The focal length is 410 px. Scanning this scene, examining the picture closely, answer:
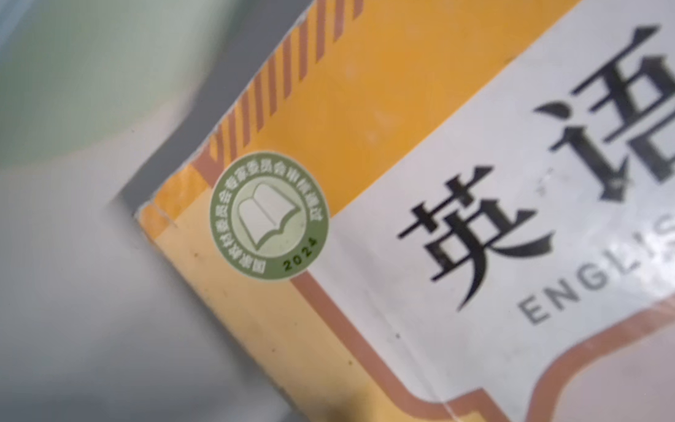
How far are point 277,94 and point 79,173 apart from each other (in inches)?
2.29

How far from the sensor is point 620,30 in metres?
0.07

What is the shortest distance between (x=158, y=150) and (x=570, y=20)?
0.09 meters

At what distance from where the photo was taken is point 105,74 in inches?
4.10

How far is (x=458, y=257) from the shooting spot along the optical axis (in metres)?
0.09

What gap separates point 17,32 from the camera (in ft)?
0.33

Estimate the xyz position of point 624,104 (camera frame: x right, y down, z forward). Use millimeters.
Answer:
(48, -17, 77)

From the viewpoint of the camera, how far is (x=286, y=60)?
0.10 meters

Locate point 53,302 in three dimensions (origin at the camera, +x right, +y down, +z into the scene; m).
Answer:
(-0.078, 0.023, 0.103)

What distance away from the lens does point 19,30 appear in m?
0.10

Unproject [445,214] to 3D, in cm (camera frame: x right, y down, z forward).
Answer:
(2.2, 0.1, 9.2)

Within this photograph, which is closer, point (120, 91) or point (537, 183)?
point (537, 183)

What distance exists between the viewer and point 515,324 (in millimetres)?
95

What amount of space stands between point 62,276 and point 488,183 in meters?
0.11

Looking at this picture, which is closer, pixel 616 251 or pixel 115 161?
pixel 616 251

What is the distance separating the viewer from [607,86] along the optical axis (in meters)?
0.08

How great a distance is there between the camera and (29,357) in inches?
4.00

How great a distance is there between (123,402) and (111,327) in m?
0.02

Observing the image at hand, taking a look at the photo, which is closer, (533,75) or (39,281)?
(533,75)

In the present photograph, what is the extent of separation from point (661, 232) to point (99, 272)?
0.12 meters

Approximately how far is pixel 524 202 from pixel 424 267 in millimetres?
24
